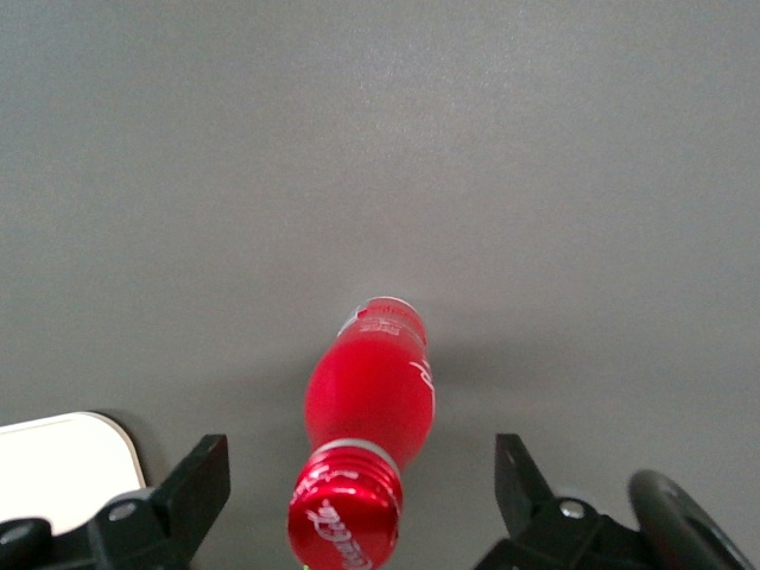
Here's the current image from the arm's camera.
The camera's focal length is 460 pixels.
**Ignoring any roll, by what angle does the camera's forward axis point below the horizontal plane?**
Approx. 82 degrees

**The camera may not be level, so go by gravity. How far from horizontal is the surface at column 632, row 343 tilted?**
Approx. 0 degrees

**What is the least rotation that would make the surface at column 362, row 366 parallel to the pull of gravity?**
Approx. 18 degrees

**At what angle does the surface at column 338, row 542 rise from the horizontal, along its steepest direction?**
Approx. 3 degrees

